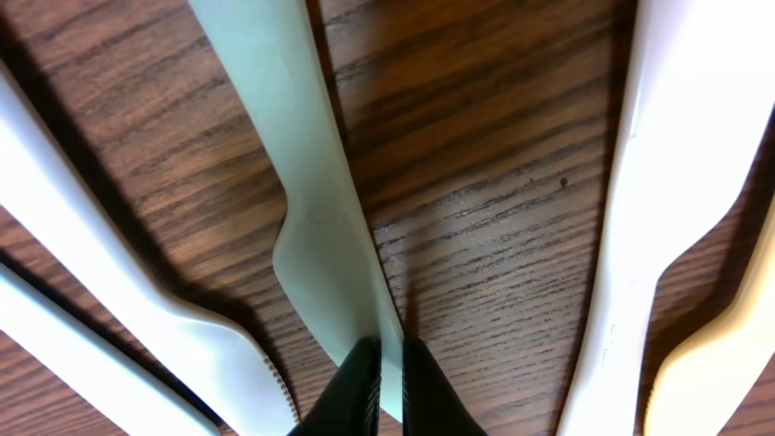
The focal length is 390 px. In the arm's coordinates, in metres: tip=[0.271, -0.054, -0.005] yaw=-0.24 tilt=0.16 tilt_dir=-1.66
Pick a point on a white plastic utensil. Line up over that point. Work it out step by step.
White plastic utensil: pixel (700, 80)
Where the gripper would land: (383, 355)
Error right in the picture ≈ 0.049 m
Error up in the picture ≈ 0.065 m
Picture right, in the arm's axes = (cos(yaw), sin(yaw)) = (cos(-0.24), sin(-0.24)) = (0.971, -0.238)
Picture up, in the arm's axes = (-sin(yaw), cos(yaw)) = (0.238, 0.971)
Move = error right × picture right + error up × picture up = 0.049 × (0.971, -0.238) + 0.065 × (0.238, 0.971) = (0.063, 0.051) m
New position = tip + move = (0.271, -0.054) + (0.063, 0.051) = (0.334, -0.003) m
Length of the move = √(0.063² + 0.051²) = 0.081 m
Lined up to begin with (within 0.02 m)? 0.081 ≥ 0.02, so no
